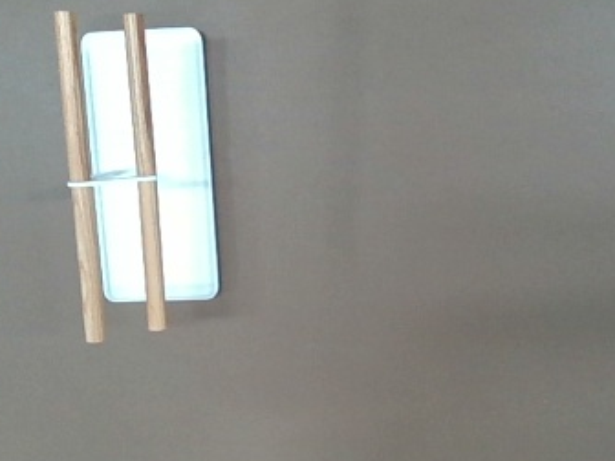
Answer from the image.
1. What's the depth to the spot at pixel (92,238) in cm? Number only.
55.1
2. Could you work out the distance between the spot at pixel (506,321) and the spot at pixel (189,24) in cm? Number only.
39.0
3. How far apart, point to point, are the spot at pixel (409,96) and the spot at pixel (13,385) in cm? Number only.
46.2
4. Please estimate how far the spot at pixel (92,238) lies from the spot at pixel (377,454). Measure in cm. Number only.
33.4
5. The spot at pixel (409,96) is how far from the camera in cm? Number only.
62.7
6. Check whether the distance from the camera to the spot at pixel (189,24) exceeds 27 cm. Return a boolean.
true
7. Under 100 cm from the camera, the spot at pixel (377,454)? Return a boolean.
true
